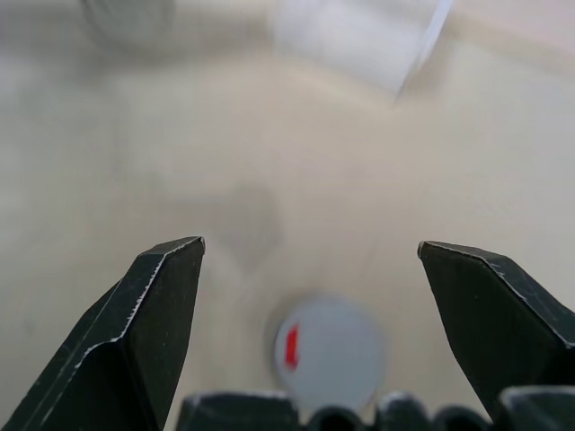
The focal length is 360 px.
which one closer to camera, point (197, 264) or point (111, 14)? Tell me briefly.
Between point (197, 264) and point (111, 14), the one more in the foreground is point (197, 264).

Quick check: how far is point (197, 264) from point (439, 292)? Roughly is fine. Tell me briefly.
The distance separating point (197, 264) and point (439, 292) is roughly 7 centimeters.

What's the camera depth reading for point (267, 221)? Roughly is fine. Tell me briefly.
The estimated depth of point (267, 221) from the camera is 18 centimeters.

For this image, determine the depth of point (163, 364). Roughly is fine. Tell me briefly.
Point (163, 364) is at a depth of 7 centimeters.

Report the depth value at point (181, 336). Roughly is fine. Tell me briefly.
Relative to the camera, point (181, 336) sits at a depth of 8 centimeters.

